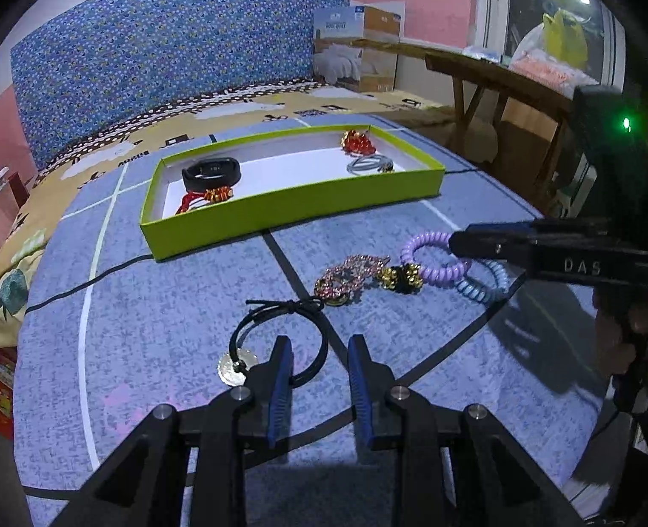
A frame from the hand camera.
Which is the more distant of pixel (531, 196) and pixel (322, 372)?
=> pixel (531, 196)
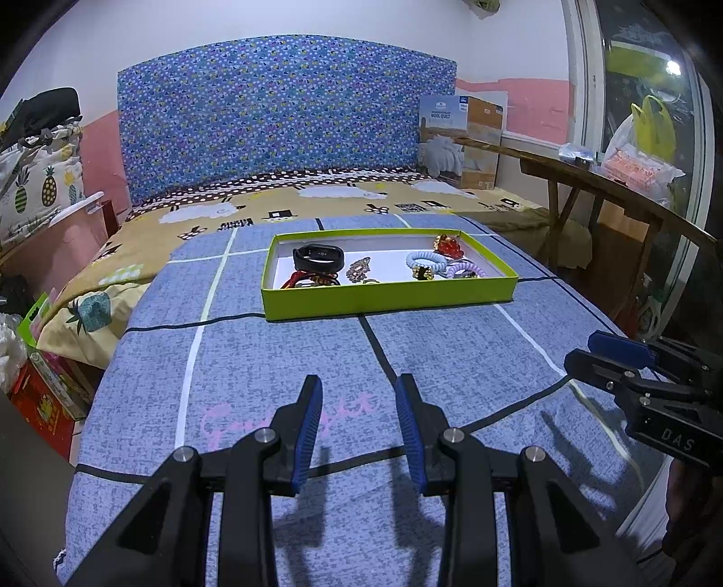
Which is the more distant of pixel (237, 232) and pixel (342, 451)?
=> pixel (237, 232)
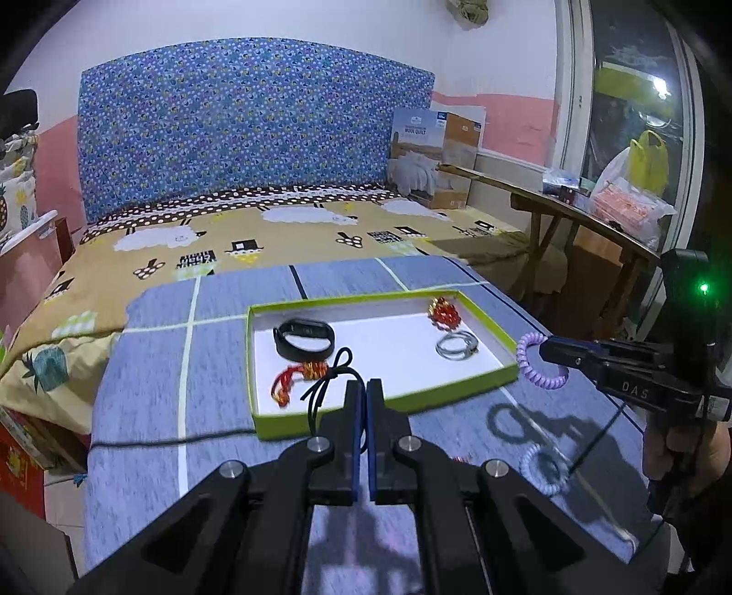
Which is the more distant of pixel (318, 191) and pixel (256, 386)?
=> pixel (318, 191)
